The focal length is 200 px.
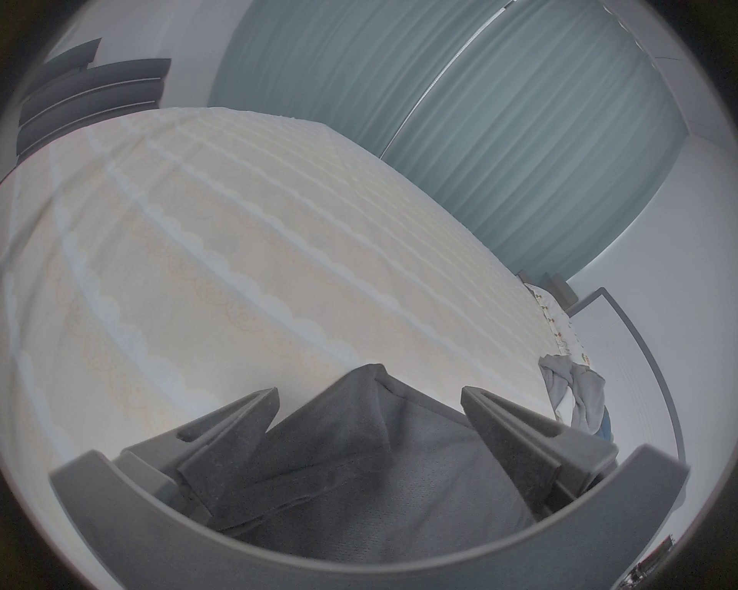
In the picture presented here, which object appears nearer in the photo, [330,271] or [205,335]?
[205,335]

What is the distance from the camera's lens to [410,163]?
106.8 centimetres

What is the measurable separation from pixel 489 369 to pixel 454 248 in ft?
1.144

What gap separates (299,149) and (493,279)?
2.136ft

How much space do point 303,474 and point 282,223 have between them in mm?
201

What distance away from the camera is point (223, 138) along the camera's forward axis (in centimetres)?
23.6

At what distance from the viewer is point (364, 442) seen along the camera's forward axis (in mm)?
99

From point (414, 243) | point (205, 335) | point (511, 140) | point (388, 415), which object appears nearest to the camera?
point (205, 335)

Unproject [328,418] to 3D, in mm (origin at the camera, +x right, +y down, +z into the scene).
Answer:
(-22, 69, 99)

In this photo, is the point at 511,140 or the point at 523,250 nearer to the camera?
the point at 511,140

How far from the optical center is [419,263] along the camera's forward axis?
0.300m

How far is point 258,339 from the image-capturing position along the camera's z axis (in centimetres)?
11.0

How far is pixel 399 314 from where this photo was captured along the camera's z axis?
19.8 cm

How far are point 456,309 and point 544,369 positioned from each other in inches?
13.81

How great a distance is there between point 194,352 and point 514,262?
5.475ft

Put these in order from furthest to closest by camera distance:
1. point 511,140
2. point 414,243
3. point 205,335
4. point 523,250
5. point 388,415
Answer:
point 523,250 > point 511,140 > point 414,243 > point 388,415 > point 205,335

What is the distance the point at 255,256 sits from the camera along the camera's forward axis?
145 millimetres

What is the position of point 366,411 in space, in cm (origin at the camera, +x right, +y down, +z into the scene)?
(-0.1, 7.2, 11.2)

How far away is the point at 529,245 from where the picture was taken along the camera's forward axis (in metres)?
1.139

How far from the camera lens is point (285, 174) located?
255mm

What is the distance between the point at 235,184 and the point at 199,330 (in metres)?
0.181

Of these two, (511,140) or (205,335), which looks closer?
(205,335)

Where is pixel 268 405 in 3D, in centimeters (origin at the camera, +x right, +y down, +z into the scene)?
(-4.7, 5.2, 8.0)
